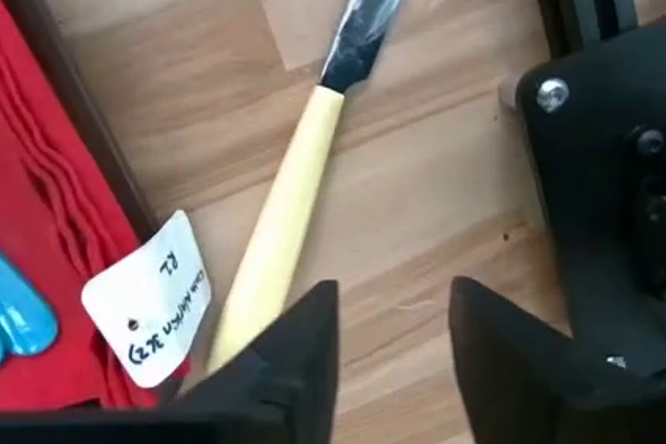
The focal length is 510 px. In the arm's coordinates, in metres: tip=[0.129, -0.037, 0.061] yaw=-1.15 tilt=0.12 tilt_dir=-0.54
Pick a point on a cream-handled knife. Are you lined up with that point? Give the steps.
Cream-handled knife: pixel (288, 196)
Where the gripper would land: (353, 207)
Error right in the image ≈ -0.022 m
Error up in the image ≈ 0.007 m
Image right, in the arm's axes = (cos(yaw), sin(yaw)) = (cos(-1.15), sin(-1.15)) = (0.408, -0.913)
Image up, in the arm's axes = (-sin(yaw), cos(yaw)) = (0.913, 0.408)
Move = error right × image right + error up × image up = -0.022 × (0.408, -0.913) + 0.007 × (0.913, 0.408) = (-0.003, 0.023) m
Goal = tip + move = (0.129, -0.037) + (-0.003, 0.023) = (0.126, -0.014) m
Length of the move = √((-0.003)² + 0.023²) = 0.023 m
Lined up (within 0.02 m)? 0.023 ≥ 0.02, so no
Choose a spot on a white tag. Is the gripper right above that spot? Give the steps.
White tag: pixel (151, 312)
Where the gripper would land: (353, 207)
Error right in the image ≈ -0.060 m
Error up in the image ≈ -0.017 m
Image right, in the arm's axes = (cos(yaw), sin(yaw)) = (cos(-1.15), sin(-1.15)) = (0.408, -0.913)
Image up, in the arm's axes = (-sin(yaw), cos(yaw)) = (0.913, 0.408)
Move = error right × image right + error up × image up = -0.060 × (0.408, -0.913) + (-0.017) × (0.913, 0.408) = (-0.040, 0.048) m
Goal = tip + move = (0.129, -0.037) + (-0.040, 0.048) = (0.089, 0.011) m
Length of the move = √((-0.040)² + 0.048²) = 0.062 m
Lined up (within 0.02 m)? 0.062 ≥ 0.02, so no
